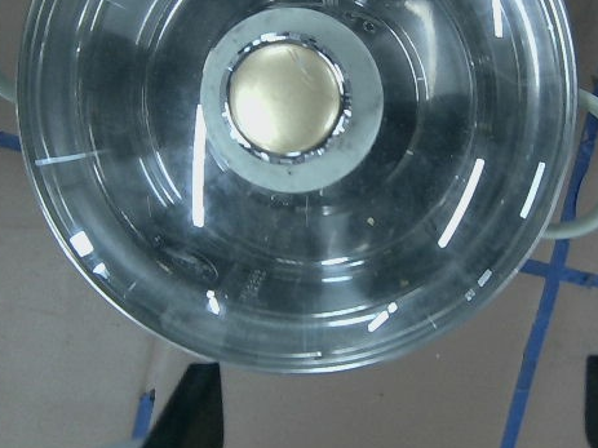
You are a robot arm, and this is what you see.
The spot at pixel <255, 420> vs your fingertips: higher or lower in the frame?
lower

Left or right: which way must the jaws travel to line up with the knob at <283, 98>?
left

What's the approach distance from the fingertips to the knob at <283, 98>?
4.9 cm

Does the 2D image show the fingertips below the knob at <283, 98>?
yes

